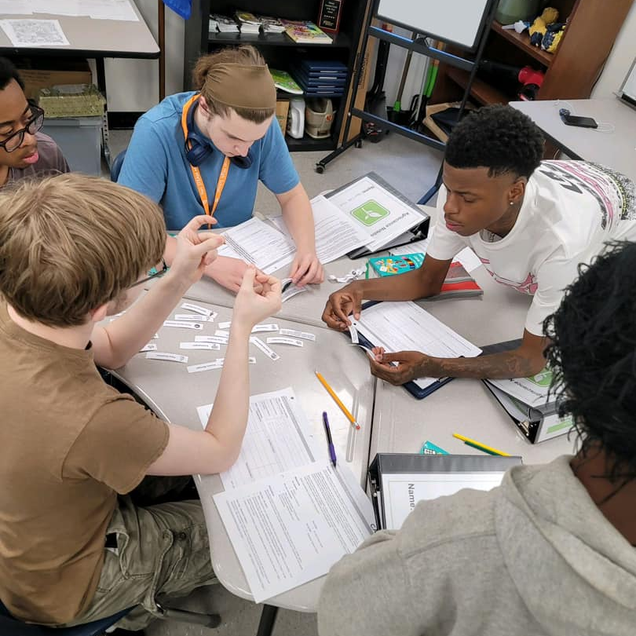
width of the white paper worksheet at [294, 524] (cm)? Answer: That'd be about 22.9 centimetres.
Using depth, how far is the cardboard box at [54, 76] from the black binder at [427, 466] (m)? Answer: Close to 2.132 metres.
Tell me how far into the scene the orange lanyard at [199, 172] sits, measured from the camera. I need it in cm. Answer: The depth is 207.6 centimetres.
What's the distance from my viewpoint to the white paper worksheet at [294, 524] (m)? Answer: Roughly 1.447 metres.
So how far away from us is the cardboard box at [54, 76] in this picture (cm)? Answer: Looks like 302.3 centimetres.
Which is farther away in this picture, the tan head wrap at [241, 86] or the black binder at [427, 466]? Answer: I think the tan head wrap.
